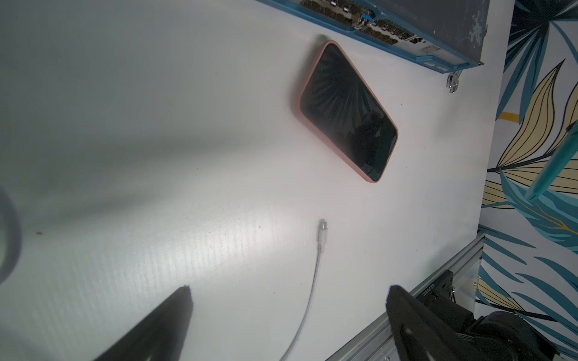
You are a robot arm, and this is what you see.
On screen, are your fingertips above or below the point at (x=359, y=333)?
above

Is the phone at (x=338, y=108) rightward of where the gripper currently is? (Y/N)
Y

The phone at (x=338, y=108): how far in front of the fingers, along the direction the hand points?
around 0.142 m

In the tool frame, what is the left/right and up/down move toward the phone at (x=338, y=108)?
right by 0.048 m / up by 0.057 m

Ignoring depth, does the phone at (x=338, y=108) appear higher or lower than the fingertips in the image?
higher

